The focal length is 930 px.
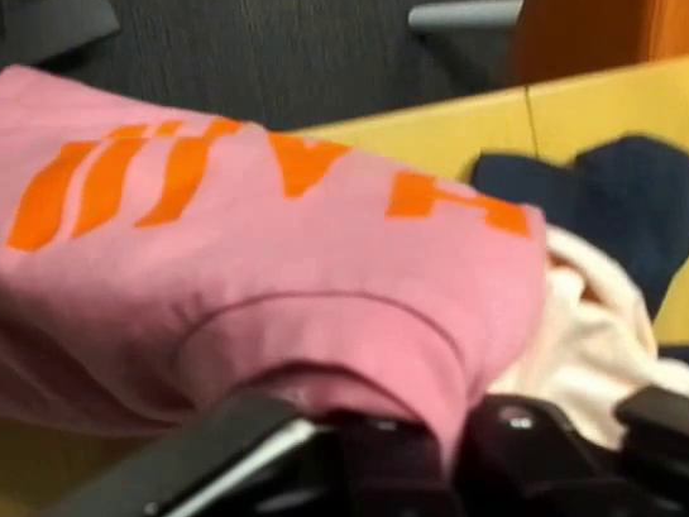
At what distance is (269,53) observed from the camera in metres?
1.361

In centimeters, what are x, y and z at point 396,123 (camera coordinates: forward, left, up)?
(51.4, -2.7, 7.3)

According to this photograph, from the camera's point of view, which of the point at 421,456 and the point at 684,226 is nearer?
the point at 421,456

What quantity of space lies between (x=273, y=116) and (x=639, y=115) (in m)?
0.862

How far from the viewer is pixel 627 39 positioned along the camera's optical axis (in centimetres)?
71.6

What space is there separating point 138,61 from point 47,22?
0.142 m

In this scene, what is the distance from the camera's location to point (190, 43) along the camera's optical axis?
52.41 inches

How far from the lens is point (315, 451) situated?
0.413 feet

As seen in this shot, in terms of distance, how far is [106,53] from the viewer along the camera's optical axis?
130.1 centimetres

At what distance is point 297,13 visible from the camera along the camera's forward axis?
1.371m

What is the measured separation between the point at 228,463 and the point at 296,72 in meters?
1.295

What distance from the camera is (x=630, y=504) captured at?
0.104 metres

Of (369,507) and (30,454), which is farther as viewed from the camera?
(30,454)

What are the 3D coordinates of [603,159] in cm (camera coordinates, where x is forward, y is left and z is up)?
(53.3, -14.1, 5.4)

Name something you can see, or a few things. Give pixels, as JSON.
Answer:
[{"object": "pink shirt", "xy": [143, 307]}]

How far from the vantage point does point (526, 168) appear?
1.685 ft

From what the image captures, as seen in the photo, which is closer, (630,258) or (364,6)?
(630,258)

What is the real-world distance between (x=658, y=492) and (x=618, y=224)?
1.328 feet
